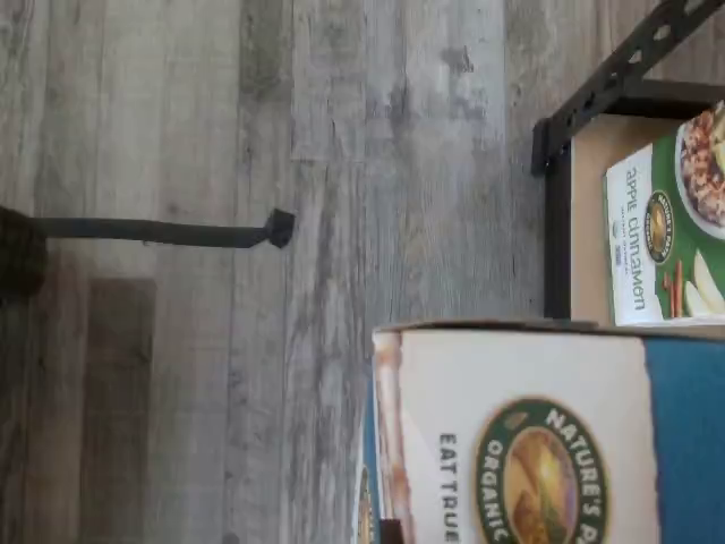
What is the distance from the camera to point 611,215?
21.04 inches

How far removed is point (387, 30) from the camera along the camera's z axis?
641 mm

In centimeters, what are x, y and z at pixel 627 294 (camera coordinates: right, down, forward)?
(18.9, 0.7, 50.9)

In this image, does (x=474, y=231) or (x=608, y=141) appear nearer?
(x=608, y=141)

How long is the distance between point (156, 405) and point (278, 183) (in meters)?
0.220

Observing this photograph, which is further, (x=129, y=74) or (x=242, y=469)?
(x=129, y=74)

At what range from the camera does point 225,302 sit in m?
0.599

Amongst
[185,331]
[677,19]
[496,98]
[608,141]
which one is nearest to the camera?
[677,19]

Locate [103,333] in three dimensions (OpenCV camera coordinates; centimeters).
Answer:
(-23.0, 4.2, 59.0)

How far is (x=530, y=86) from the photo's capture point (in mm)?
644

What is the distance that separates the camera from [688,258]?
0.429 metres

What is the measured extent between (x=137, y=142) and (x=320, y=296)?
214 mm

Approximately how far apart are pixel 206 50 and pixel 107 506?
407 mm

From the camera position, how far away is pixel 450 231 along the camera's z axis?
0.621 metres

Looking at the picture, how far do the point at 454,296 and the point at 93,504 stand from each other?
353 millimetres

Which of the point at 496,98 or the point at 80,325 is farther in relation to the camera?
the point at 496,98

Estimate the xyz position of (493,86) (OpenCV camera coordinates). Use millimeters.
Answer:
(113, -185, 641)

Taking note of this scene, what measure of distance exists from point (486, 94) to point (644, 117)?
144 millimetres

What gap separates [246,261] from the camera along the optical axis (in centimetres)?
60.5

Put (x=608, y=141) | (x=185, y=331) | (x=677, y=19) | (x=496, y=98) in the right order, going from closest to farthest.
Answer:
(x=677, y=19) → (x=608, y=141) → (x=185, y=331) → (x=496, y=98)

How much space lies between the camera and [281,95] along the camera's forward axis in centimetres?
62.7

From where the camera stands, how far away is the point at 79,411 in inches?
22.84

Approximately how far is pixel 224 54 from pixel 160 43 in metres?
0.059
